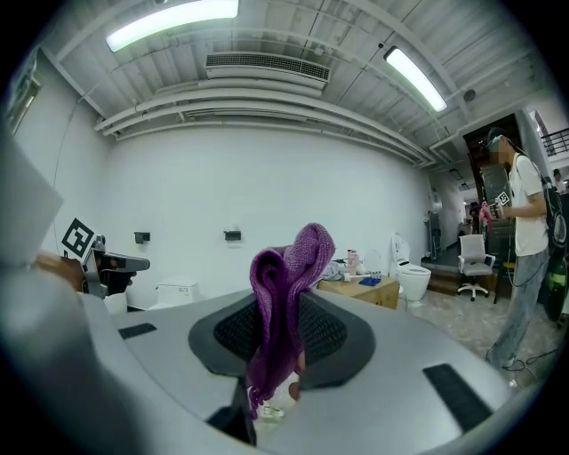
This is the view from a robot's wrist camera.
<question>In terms of depth, which comes first from the camera: the spot at (240,127) or the purple cloth at pixel (287,289)? Use a full sentence.</question>
<answer>Between the spot at (240,127) and the purple cloth at pixel (287,289), the one closer to the camera is the purple cloth at pixel (287,289).</answer>
<question>Of the spot at (268,275) and the spot at (291,163), which is a longer way from the camera? Use a full sentence.</question>
<answer>Depth comparison of the spot at (268,275) and the spot at (291,163): the farther is the spot at (291,163).</answer>
<question>Distance, the spot at (291,163) to the purple cloth at pixel (287,289)? Use a full sentence.</question>
<answer>Measured in 3D, the distance from the spot at (291,163) to the purple cloth at pixel (287,289) is 1.62 m.</answer>
<question>What's the camera's distance to the spot at (273,233)? Use a full sentence.</question>
<answer>The camera depth at the spot at (273,233) is 1.41 m.</answer>
<question>how far is it the spot at (284,102) to the spot at (393,137)
Use a full sentence.</question>
<answer>A straight line from the spot at (284,102) to the spot at (393,137) would be 1.80 m long.</answer>
<question>Compute the depth of the spot at (191,155) in camera coordinates. Use a full sentence.</question>
<answer>The camera depth at the spot at (191,155) is 1.25 m.</answer>
